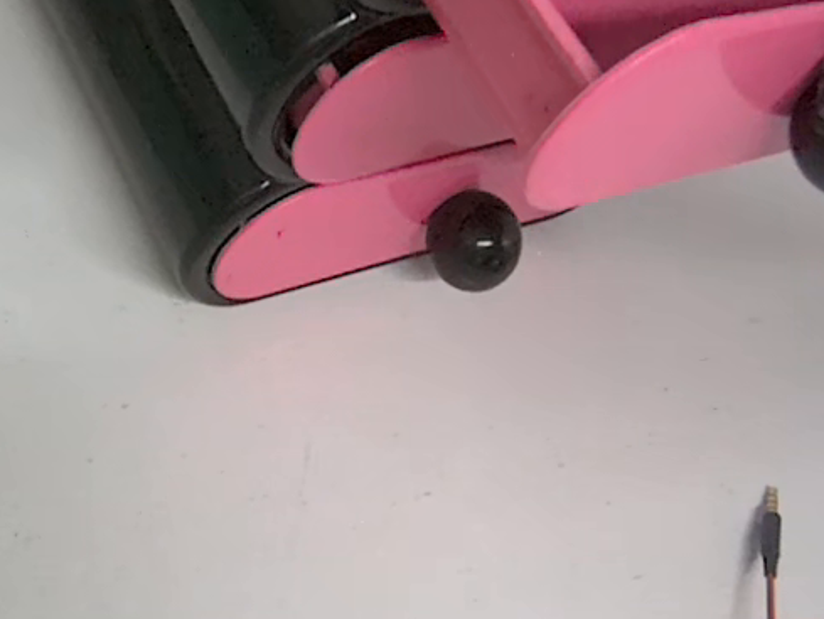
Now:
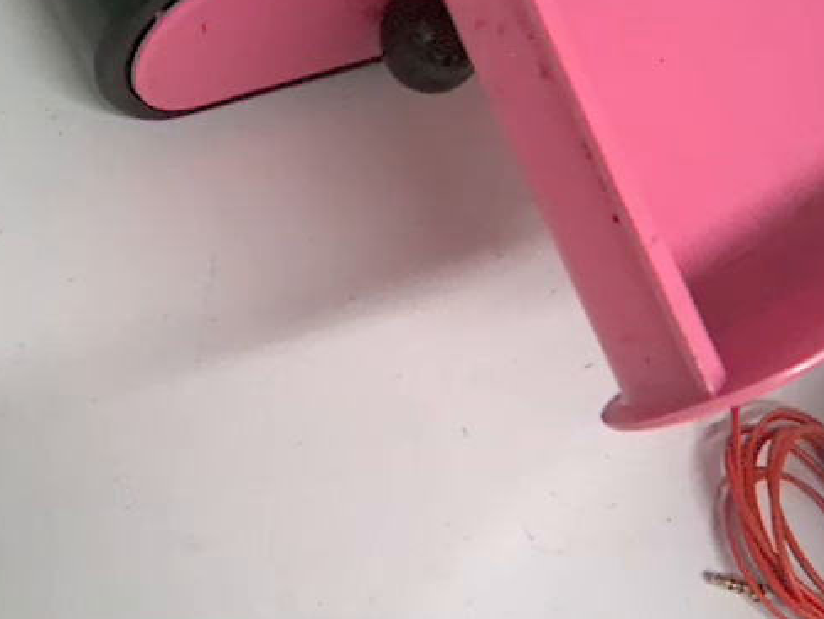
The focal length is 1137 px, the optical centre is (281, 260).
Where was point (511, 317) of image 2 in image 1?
[564, 521]
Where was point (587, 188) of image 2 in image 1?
moved
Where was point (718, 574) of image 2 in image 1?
out of view
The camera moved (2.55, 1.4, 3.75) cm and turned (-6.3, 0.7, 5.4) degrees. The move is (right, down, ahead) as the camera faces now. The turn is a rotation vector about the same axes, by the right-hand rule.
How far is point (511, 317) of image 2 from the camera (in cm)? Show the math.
In image 1: (564, 521)
Lens distortion: small, but non-square pixels can throw off triangulation
Estimated depth: about 32.9 cm
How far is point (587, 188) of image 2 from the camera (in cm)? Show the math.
In image 1: it moved, so can't triangulate
Estimated depth: about 19.0 cm
